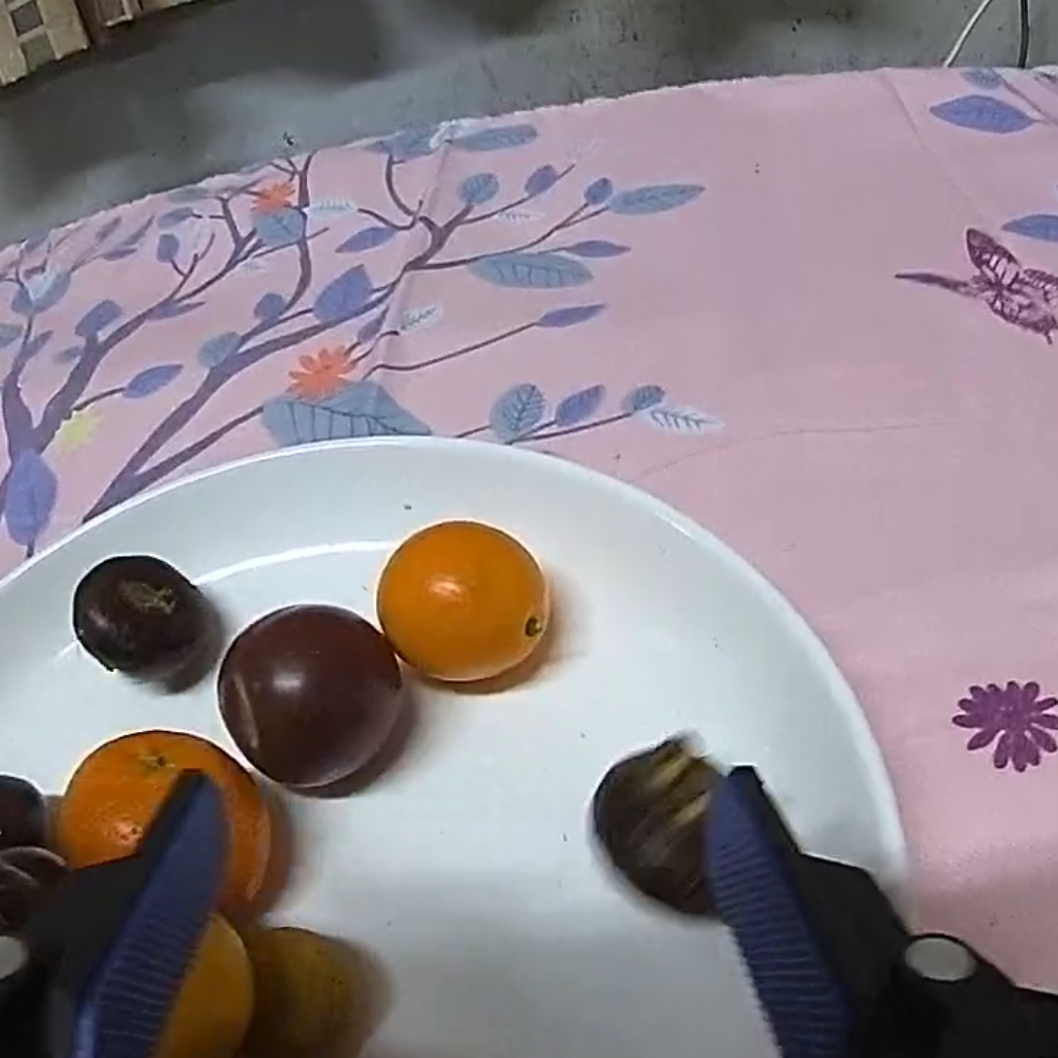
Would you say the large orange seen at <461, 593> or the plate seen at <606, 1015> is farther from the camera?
The large orange.
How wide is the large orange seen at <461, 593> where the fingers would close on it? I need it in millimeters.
38 millimeters.
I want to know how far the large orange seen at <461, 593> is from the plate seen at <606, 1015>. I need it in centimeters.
9.4 centimeters.
